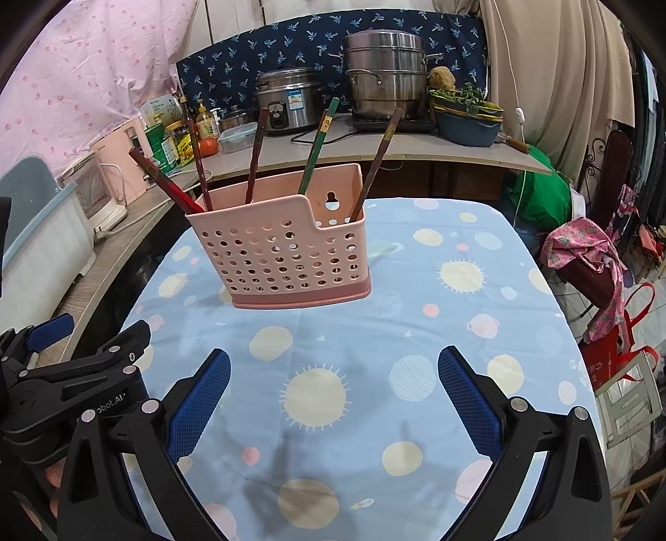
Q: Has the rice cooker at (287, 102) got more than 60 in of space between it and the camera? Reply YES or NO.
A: NO
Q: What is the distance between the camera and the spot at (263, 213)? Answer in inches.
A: About 8.9 in
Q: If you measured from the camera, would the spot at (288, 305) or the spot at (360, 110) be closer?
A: The spot at (288, 305)
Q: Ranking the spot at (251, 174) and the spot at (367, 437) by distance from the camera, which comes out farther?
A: The spot at (251, 174)
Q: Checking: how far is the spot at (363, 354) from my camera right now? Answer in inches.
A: About 10.2 in
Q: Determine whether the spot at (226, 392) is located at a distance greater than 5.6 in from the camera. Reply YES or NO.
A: YES
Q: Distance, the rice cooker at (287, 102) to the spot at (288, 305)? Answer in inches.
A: About 30.5 in
